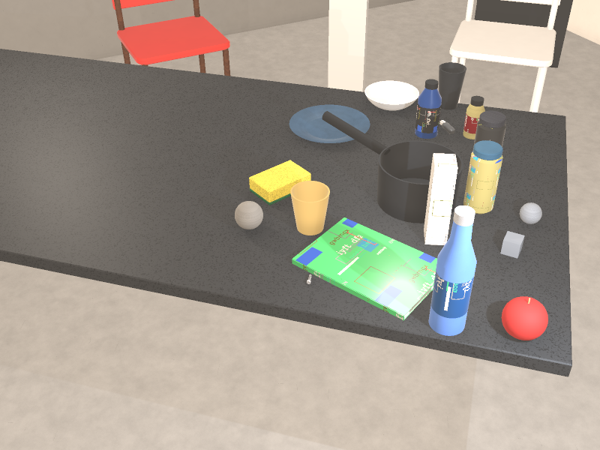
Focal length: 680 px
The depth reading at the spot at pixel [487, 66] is 399 centimeters.
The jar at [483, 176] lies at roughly 134 centimeters from the camera.
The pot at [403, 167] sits 149 centimeters from the camera.
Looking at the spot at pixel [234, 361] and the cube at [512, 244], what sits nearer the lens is the cube at [512, 244].
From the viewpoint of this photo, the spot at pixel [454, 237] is 103 centimeters away.
